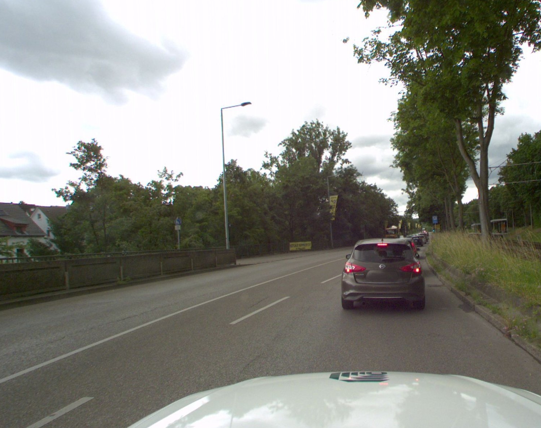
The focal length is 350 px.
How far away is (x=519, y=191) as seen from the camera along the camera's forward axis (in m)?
42.6

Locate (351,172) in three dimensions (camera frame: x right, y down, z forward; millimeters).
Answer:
(15199, -7562, 63844)

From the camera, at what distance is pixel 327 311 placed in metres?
7.06

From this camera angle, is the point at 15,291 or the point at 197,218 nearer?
the point at 15,291

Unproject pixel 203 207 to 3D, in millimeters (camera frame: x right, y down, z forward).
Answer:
(-5395, -518, 32985)

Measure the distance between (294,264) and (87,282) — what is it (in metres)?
11.2

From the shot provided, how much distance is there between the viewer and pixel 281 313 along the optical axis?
7298 millimetres

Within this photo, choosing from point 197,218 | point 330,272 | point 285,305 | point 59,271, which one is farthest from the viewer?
point 197,218

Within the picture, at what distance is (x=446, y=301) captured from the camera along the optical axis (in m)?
7.36

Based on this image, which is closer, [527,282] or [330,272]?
[527,282]

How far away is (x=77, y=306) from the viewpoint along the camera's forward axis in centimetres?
975

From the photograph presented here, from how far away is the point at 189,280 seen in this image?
1502cm

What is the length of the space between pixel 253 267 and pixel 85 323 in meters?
13.0

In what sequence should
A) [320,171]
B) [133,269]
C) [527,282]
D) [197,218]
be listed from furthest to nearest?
[320,171] → [197,218] → [133,269] → [527,282]

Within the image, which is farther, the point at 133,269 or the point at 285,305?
the point at 133,269

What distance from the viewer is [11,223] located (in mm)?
53940

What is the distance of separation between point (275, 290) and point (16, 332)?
18.7 ft

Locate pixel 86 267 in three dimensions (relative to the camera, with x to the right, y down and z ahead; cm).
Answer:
(-558, 174, 1280)

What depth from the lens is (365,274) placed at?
682 centimetres

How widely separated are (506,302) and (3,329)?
9.19 metres

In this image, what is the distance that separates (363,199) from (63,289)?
63201 millimetres

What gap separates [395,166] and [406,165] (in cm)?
83

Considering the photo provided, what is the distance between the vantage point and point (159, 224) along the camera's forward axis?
1270 inches
